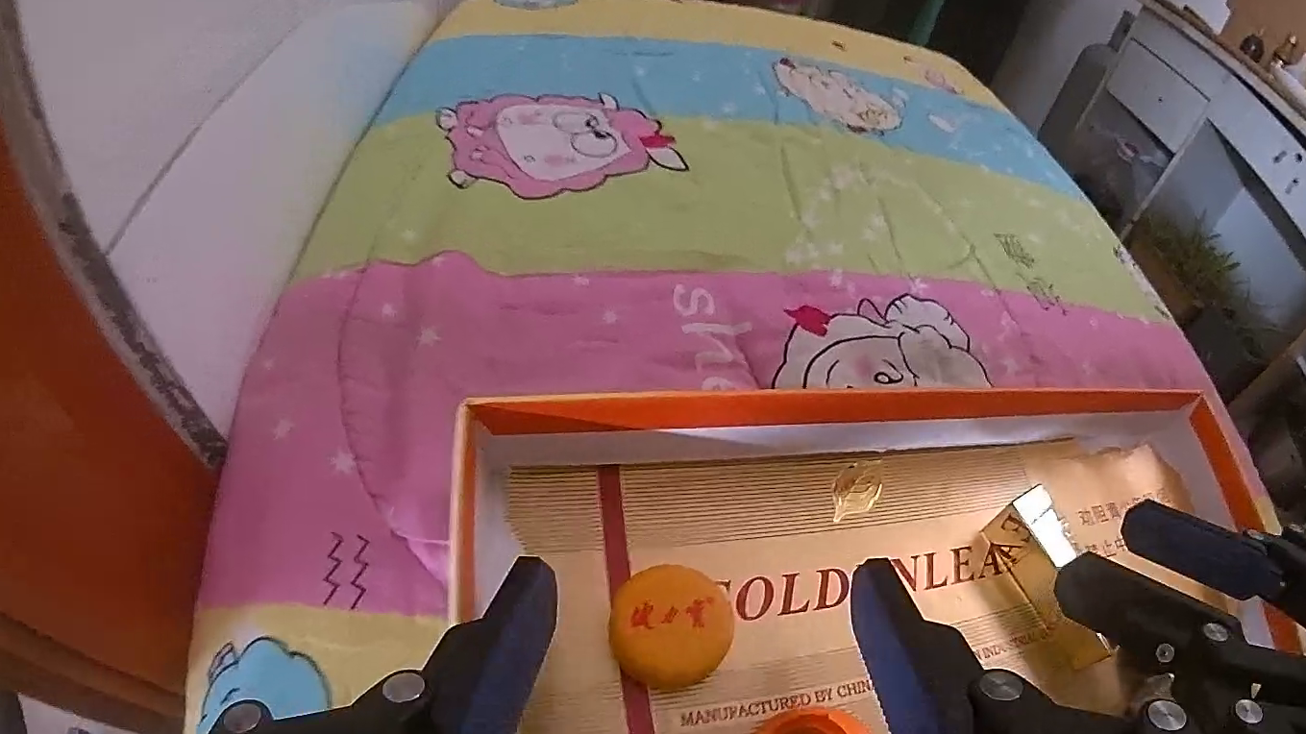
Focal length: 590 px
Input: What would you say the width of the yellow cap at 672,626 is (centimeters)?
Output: 3.0 cm
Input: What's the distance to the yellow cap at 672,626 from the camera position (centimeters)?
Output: 13.1 cm
